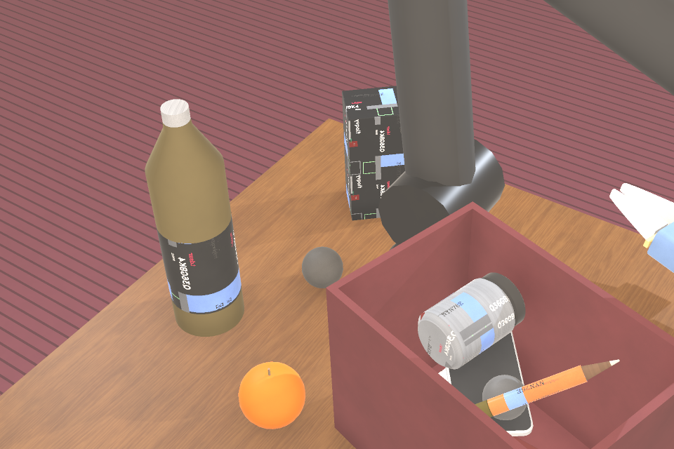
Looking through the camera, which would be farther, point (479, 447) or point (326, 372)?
point (326, 372)

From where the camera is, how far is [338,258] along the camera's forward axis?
1.269m

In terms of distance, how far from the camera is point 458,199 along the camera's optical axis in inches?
44.65

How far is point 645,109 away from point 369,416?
2244 millimetres

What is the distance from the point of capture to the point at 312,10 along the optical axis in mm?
3548

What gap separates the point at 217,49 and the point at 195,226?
234.2cm

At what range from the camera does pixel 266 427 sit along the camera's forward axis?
1.098 meters

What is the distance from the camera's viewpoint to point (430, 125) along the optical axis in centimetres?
108.7

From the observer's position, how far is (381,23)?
3.459 meters

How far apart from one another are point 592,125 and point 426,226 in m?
1.947

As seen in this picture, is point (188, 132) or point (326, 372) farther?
point (326, 372)

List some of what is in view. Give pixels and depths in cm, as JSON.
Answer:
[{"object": "box", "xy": [371, 147], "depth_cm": 130.9}, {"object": "marker", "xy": [542, 388], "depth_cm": 90.9}]

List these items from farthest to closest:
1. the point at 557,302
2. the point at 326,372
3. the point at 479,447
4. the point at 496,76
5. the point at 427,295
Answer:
the point at 496,76 → the point at 326,372 → the point at 427,295 → the point at 557,302 → the point at 479,447

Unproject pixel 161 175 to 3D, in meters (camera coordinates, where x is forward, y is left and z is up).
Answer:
(1.083, 0.190, 0.053)

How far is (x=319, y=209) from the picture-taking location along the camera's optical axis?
4.625 ft

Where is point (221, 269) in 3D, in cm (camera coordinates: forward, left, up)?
(117.3, 13.6, -5.2)

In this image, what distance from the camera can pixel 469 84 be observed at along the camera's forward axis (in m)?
1.086

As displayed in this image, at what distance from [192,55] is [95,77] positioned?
325mm
